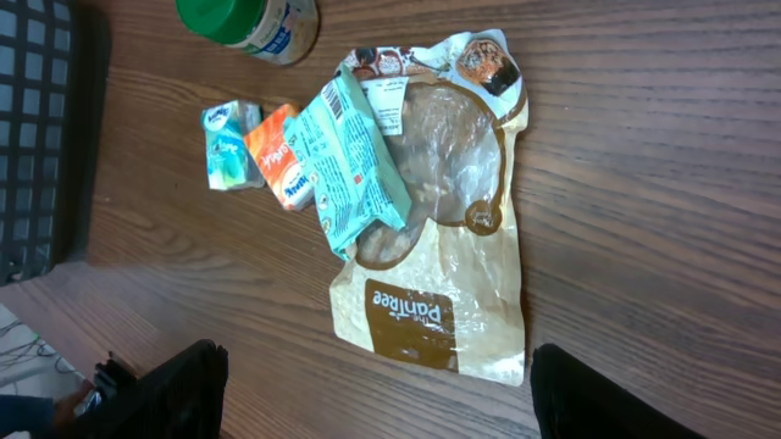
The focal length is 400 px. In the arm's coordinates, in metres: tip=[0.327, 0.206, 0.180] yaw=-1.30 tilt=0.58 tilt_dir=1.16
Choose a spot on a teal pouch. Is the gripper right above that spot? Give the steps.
Teal pouch: pixel (352, 165)
Where the gripper would land: (511, 255)
Error right in the picture: about -0.099 m
Error up in the picture: about 0.057 m
Picture right, in the arm's axes = (cos(yaw), sin(yaw)) = (cos(-1.30), sin(-1.30)) = (0.267, -0.964)
Picture up, in the arm's axes = (-sin(yaw), cos(yaw)) = (0.964, 0.267)
Move = error right * picture right + error up * picture up = -0.099 * (0.267, -0.964) + 0.057 * (0.964, 0.267) = (0.029, 0.111) m
Goal = tip + move = (0.327, 0.206) + (0.029, 0.111) = (0.356, 0.317) m
Length of the move = sqrt(0.029^2 + 0.111^2) = 0.115 m
Lined up (within 0.02 m)? 0.115 >= 0.02, so no
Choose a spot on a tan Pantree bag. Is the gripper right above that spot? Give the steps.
Tan Pantree bag: pixel (452, 281)
Where the gripper would land: (511, 255)
Error right in the picture: about -0.034 m
Error up in the picture: about -0.018 m
Picture right, in the arm's axes = (cos(yaw), sin(yaw)) = (cos(-1.30), sin(-1.30)) = (0.267, -0.964)
Picture up, in the arm's axes = (-sin(yaw), cos(yaw)) = (0.964, 0.267)
Move = error right * picture right + error up * picture up = -0.034 * (0.267, -0.964) + (-0.018) * (0.964, 0.267) = (-0.026, 0.028) m
Goal = tip + move = (0.327, 0.206) + (-0.026, 0.028) = (0.301, 0.234) m
Length of the move = sqrt((-0.026)^2 + 0.028^2) = 0.038 m
Lined up (within 0.02 m)? 0.038 >= 0.02, so no
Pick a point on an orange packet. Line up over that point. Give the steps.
Orange packet: pixel (283, 170)
Where the gripper would land: (511, 255)
Error right in the picture: about -0.176 m
Error up in the picture: about 0.055 m
Picture right, in the arm's axes = (cos(yaw), sin(yaw)) = (cos(-1.30), sin(-1.30)) = (0.267, -0.964)
Picture up, in the arm's axes = (-sin(yaw), cos(yaw)) = (0.964, 0.267)
Move = error right * picture right + error up * picture up = -0.176 * (0.267, -0.964) + 0.055 * (0.964, 0.267) = (0.006, 0.184) m
Goal = tip + move = (0.327, 0.206) + (0.006, 0.184) = (0.333, 0.390) m
Length of the move = sqrt(0.006^2 + 0.184^2) = 0.184 m
Lined up to begin with (within 0.02 m)? 0.184 >= 0.02, so no
